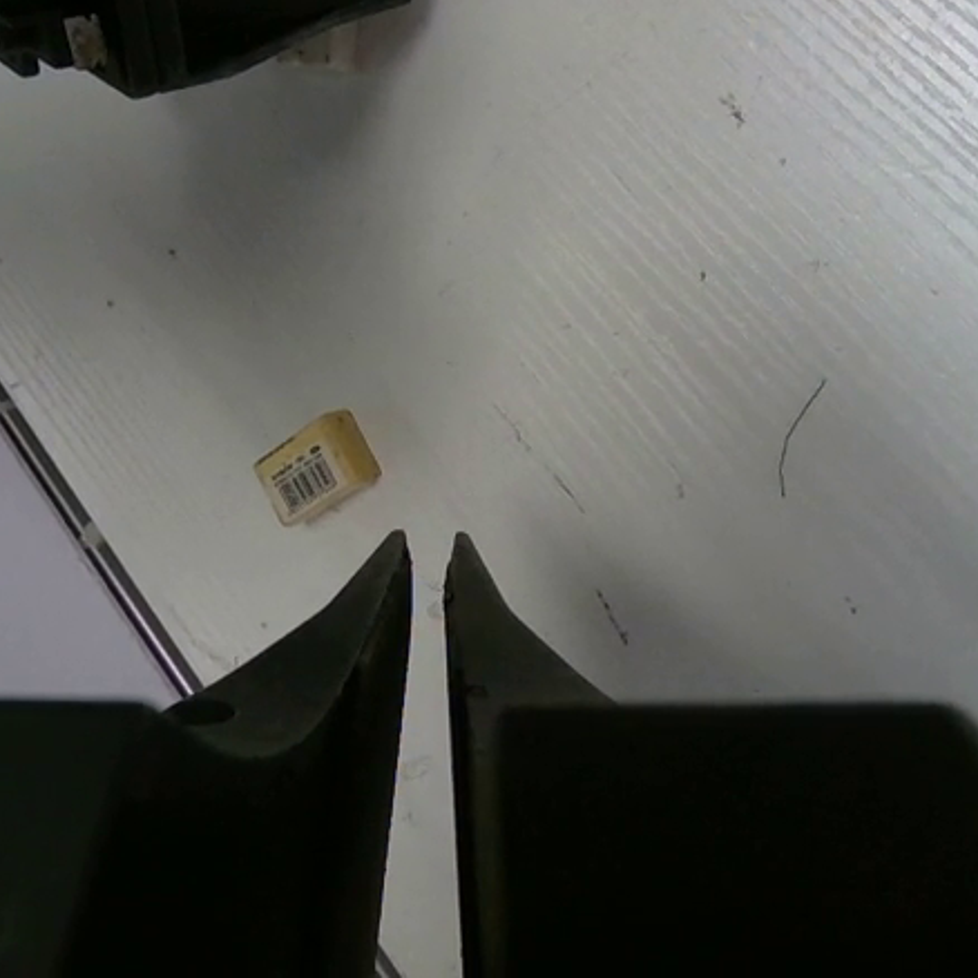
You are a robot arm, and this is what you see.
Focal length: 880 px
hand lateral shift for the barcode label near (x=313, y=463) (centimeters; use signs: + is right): -3.8
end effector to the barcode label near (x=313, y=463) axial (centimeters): 7.5
